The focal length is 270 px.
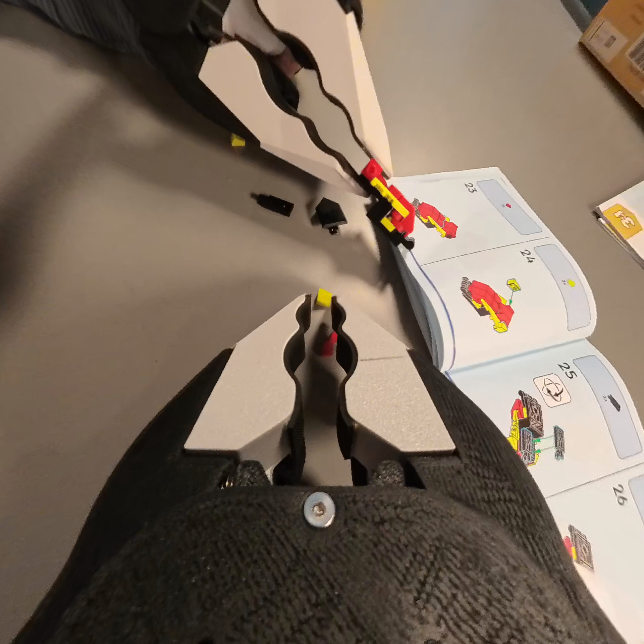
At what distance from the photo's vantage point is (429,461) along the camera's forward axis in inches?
2.45

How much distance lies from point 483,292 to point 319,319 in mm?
90

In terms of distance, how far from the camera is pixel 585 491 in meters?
0.136

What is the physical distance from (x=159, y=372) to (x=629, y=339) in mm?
279

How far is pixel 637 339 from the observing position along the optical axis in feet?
0.563

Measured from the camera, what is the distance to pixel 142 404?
0.131m

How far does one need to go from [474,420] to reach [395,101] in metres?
0.248

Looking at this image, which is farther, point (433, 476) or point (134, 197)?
point (134, 197)

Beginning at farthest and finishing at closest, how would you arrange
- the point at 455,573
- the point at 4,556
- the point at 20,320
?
1. the point at 20,320
2. the point at 4,556
3. the point at 455,573

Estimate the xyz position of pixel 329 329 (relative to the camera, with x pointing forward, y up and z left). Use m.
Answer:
(0.153, -0.004, -0.004)

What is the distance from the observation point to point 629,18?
0.753 feet

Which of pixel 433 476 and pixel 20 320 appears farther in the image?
pixel 20 320

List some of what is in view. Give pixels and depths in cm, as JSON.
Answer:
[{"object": "assembly", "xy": [393, 205], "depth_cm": 13.6}, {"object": "booklet", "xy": [504, 278], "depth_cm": 15.0}]

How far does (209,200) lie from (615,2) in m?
0.388

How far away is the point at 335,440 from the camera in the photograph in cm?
13.6

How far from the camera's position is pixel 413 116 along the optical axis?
0.211 m

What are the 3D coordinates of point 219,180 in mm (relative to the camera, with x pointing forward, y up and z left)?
(174, 91, 66)

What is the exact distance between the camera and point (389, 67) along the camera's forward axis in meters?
0.225
